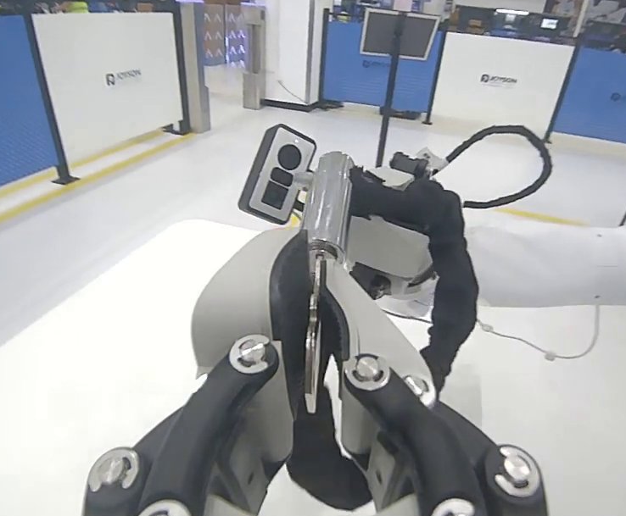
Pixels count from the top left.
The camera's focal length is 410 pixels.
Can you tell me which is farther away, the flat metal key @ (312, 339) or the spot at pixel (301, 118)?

The spot at pixel (301, 118).

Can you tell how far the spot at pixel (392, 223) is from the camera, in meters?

0.187m.

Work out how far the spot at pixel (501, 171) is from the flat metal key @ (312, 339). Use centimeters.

354.9cm.

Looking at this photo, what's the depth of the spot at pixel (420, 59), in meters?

2.304m.

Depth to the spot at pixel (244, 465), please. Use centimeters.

8.4cm.

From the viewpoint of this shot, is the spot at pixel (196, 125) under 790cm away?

Yes.

